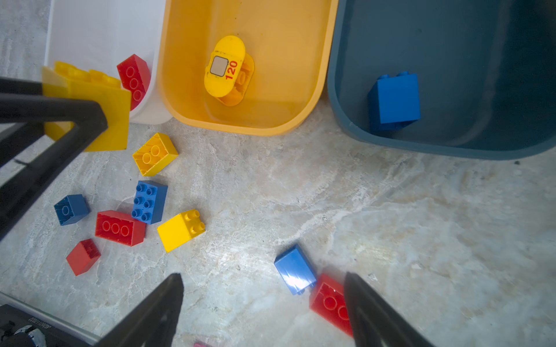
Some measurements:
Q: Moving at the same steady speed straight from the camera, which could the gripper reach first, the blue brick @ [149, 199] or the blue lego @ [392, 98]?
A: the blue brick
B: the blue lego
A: B: the blue lego
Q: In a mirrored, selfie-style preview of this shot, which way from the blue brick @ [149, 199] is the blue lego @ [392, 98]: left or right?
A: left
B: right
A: A: left
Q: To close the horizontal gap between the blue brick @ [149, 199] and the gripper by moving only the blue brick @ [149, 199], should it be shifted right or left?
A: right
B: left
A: A: right
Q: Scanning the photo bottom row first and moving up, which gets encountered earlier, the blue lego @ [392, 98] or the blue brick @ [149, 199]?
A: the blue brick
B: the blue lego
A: A: the blue brick
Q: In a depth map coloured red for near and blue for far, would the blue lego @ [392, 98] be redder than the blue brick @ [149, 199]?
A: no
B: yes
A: B: yes
